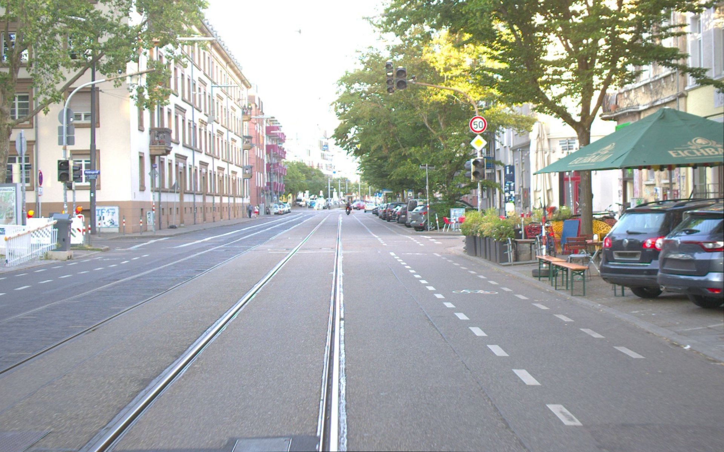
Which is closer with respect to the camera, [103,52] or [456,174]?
[103,52]

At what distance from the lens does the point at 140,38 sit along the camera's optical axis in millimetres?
59402

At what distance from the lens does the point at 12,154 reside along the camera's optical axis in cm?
6184

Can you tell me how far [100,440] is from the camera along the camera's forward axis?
336 inches

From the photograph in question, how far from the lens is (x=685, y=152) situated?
75.4 ft

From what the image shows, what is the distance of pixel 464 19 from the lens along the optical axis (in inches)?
1261

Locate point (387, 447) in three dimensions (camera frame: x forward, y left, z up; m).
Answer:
(8.21, -0.18, -1.43)

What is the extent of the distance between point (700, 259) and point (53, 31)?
54.5 meters

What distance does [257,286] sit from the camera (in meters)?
24.2

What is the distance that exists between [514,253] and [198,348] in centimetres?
1912

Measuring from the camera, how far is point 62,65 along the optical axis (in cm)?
6629

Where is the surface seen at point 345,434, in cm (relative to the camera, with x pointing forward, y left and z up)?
(859, 9, -141)

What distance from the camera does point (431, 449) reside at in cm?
813

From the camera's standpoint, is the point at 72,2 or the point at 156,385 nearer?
the point at 156,385

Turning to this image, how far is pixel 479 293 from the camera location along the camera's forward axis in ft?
73.0

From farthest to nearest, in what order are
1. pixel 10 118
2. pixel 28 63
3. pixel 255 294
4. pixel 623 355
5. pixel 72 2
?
pixel 10 118 > pixel 28 63 > pixel 72 2 > pixel 255 294 > pixel 623 355

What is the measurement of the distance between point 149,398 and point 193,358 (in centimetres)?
275

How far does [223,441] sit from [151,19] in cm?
6353

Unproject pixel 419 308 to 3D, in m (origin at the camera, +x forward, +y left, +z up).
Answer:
(18.98, -0.88, -1.27)

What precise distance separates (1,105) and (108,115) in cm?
550

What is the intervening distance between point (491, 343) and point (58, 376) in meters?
4.94

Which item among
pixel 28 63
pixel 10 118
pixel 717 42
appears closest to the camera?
pixel 717 42

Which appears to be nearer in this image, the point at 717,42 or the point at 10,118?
the point at 717,42
